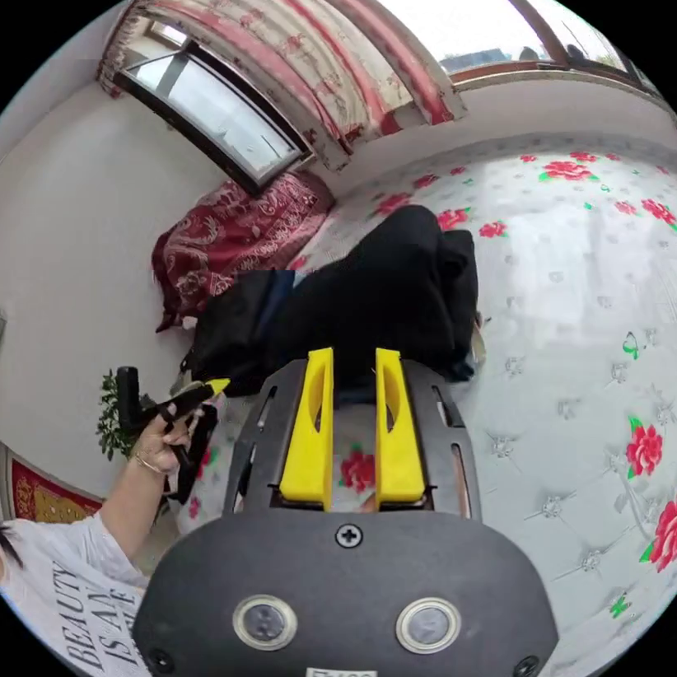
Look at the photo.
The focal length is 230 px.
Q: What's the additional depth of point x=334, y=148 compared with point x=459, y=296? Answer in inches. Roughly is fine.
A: 30 in
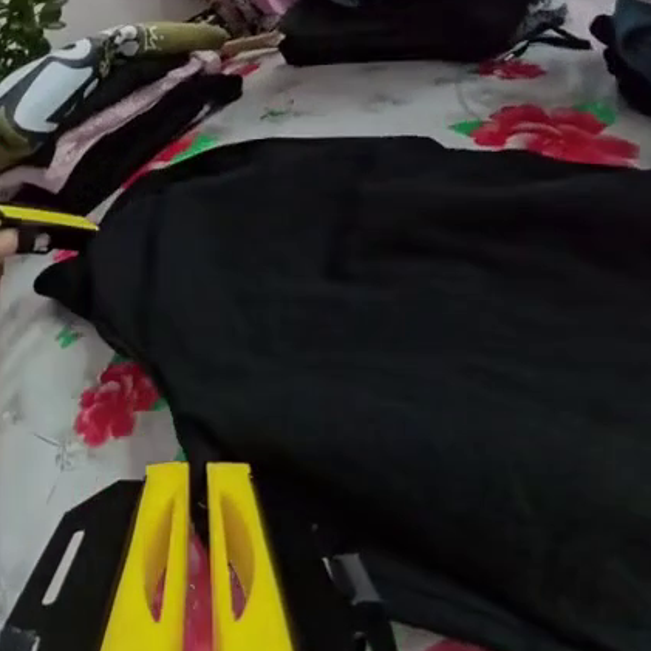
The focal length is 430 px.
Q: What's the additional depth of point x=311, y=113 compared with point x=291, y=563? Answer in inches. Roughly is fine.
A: 16 in
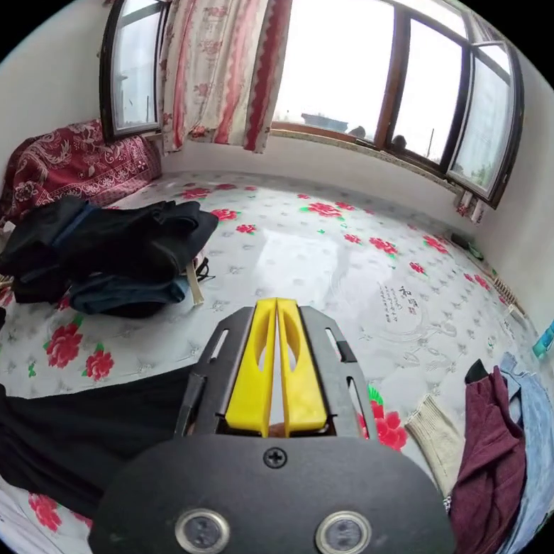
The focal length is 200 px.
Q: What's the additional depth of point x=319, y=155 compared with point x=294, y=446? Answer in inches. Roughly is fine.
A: 44 in
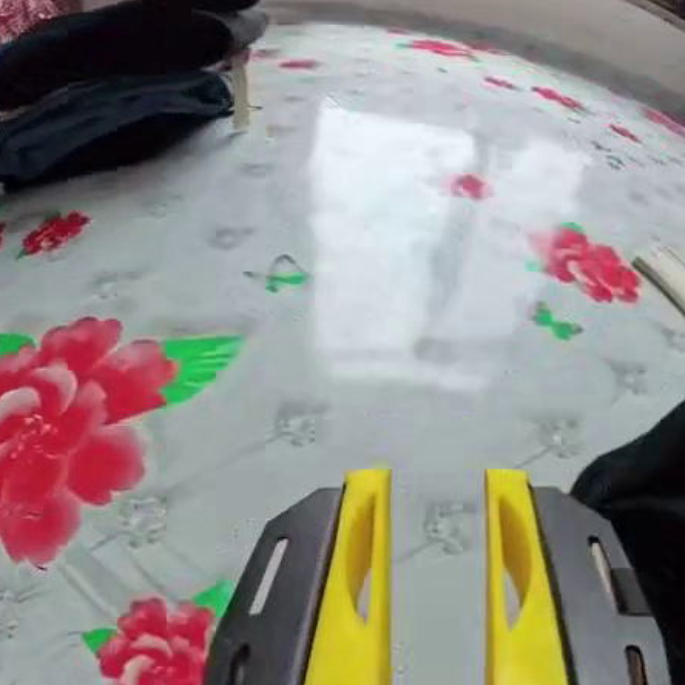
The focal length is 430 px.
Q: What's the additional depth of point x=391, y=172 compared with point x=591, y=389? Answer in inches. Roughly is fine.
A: 8 in
